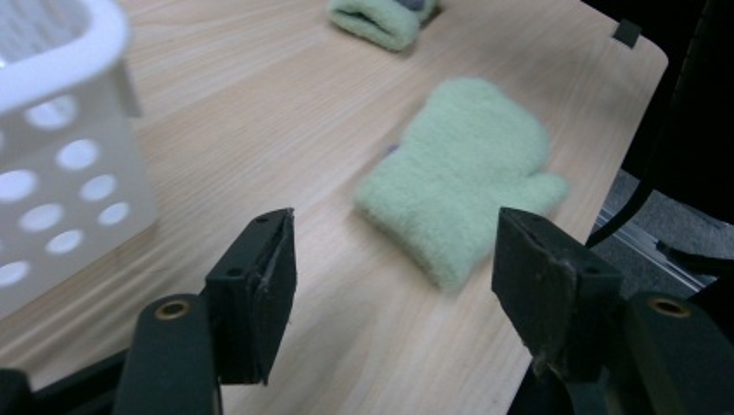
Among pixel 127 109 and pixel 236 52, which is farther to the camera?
pixel 236 52

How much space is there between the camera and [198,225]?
14.8 cm

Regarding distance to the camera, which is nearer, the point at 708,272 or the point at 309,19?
the point at 309,19

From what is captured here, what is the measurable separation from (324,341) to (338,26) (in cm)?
20.0

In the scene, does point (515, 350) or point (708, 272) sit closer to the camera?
point (515, 350)

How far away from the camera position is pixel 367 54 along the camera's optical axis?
0.235 m

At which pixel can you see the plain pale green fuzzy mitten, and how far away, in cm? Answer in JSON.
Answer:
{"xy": [459, 177], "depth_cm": 16.4}

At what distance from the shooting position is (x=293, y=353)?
13.0 cm

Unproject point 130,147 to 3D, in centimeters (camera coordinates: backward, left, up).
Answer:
(-10.7, 6.8, 1.7)

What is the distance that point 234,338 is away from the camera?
69mm

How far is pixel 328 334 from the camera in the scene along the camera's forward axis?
0.137 meters

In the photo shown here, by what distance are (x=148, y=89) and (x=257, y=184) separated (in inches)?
2.95

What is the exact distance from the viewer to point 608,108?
266 millimetres

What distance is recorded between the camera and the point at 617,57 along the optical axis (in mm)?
309

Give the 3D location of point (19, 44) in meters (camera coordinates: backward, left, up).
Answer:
(-0.141, 0.130, 0.062)

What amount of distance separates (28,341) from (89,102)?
0.266 feet

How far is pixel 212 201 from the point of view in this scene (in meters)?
0.155

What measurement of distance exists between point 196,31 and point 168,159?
0.093 meters
